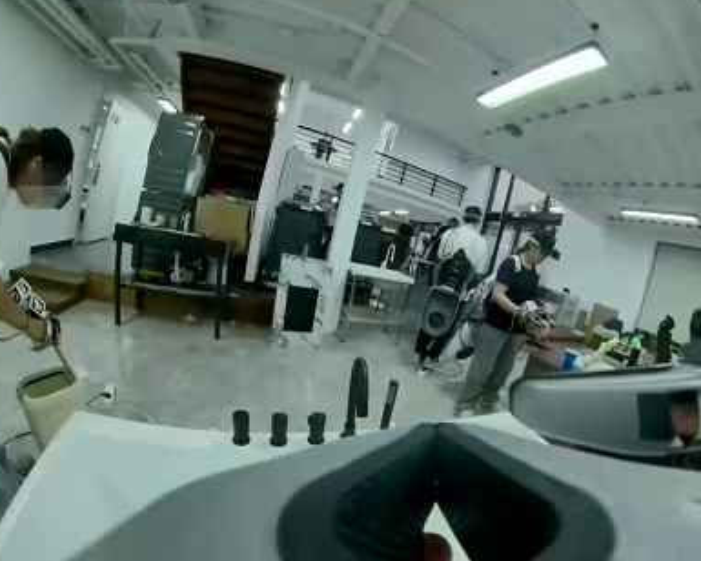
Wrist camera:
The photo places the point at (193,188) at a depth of 9.9ft.
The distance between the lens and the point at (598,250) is 14.8ft.
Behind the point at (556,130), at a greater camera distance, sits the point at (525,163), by 4.4ft.
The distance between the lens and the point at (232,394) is 6.0ft.
